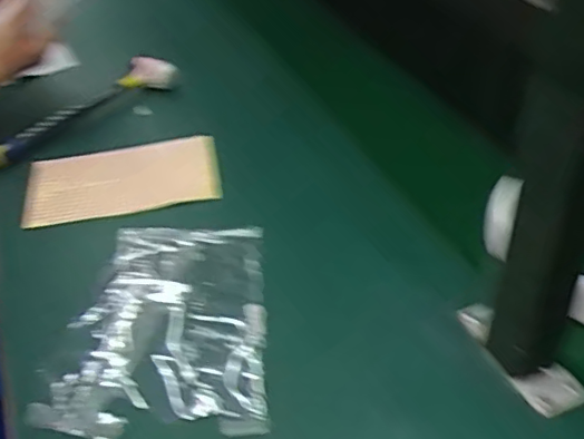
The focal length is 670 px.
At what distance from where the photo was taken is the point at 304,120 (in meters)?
1.308

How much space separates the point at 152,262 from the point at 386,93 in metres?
0.933

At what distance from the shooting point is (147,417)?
1.602 ft

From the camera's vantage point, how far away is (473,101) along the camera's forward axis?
1.506 m

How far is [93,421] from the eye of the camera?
0.475m

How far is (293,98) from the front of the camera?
124.8cm

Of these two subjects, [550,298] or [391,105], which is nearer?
[550,298]

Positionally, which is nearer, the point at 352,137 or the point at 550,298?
the point at 550,298

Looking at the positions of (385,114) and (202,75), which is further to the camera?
(385,114)

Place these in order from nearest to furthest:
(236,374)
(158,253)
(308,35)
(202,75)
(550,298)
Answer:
(550,298) → (236,374) → (158,253) → (202,75) → (308,35)

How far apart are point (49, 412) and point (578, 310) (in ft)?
1.292

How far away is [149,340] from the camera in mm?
532

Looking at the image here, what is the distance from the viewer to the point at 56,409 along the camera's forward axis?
491mm

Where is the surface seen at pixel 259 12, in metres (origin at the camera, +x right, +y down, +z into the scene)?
(-0.051, -0.321, 1.050)

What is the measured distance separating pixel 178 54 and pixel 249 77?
0.188 m

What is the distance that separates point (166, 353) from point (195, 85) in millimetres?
612

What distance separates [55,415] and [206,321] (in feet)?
0.438

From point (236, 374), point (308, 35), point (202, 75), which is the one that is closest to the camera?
point (236, 374)

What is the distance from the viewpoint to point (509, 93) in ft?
4.867

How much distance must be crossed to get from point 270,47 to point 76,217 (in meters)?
0.566

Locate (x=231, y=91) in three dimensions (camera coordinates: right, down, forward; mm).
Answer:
(-101, -211, 1116)

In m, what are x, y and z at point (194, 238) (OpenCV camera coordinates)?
(-0.090, 0.018, 0.618)

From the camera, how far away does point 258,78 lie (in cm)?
114.6
